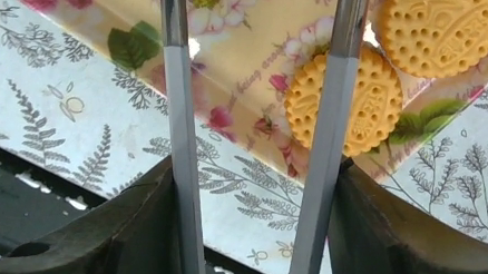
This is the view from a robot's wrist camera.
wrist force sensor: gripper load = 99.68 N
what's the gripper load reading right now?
99.68 N
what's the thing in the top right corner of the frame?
It's a round golden cookie with a patterned top.
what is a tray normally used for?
It's used for carrying or serving food and other items.
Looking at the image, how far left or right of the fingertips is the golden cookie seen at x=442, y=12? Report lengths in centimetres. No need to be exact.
7 cm right
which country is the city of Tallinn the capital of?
Estonia
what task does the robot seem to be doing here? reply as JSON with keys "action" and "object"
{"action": "pick up", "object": "cookie"}
